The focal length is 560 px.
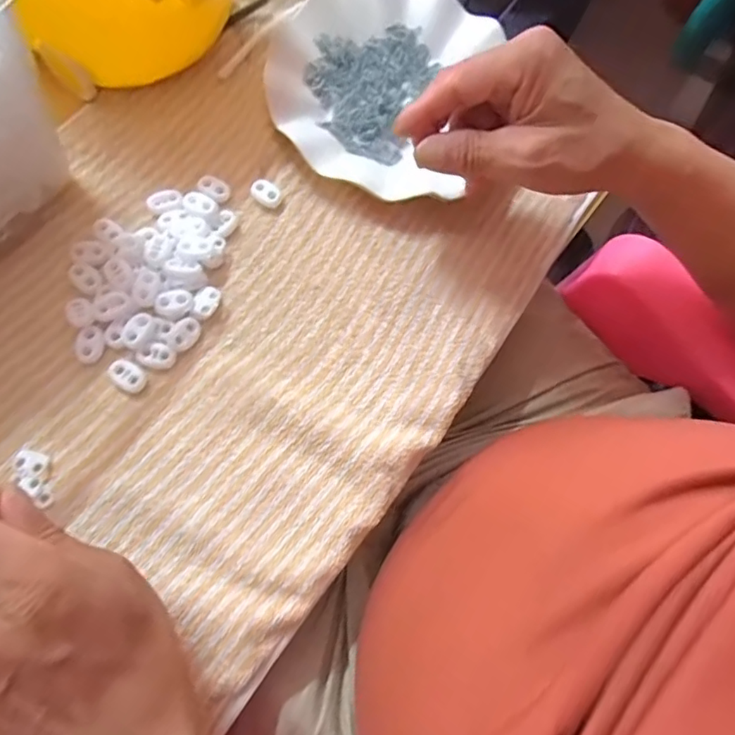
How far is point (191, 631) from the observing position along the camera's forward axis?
0.950 ft

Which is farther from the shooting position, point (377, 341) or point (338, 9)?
point (338, 9)

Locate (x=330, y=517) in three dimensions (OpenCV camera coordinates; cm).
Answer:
(-2.1, 8.4, 31.5)

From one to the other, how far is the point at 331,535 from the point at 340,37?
35.5 centimetres

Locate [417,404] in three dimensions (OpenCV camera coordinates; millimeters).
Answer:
(30, 23, 342)

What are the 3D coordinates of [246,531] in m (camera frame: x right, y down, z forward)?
(-0.067, 0.091, 0.309)

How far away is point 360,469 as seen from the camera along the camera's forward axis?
1.053 feet

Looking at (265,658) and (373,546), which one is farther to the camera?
(373,546)

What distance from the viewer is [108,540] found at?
301 mm

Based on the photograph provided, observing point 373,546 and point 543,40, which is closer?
point 543,40

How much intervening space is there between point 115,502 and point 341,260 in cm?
19.9

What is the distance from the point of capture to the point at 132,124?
38.0 centimetres

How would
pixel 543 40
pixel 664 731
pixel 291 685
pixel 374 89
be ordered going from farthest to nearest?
pixel 374 89 > pixel 291 685 > pixel 543 40 > pixel 664 731

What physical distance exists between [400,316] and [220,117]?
0.19 meters

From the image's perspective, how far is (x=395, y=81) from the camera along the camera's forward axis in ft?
1.36

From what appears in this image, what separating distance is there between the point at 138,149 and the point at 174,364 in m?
0.16

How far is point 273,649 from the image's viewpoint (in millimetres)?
296

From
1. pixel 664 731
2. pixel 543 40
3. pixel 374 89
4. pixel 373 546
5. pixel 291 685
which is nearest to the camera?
pixel 664 731

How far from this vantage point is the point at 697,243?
33.4 cm

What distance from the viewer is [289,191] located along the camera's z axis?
1.237 feet

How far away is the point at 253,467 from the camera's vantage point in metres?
0.32

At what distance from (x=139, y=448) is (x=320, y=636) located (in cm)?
15.6

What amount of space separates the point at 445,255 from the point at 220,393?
173 millimetres
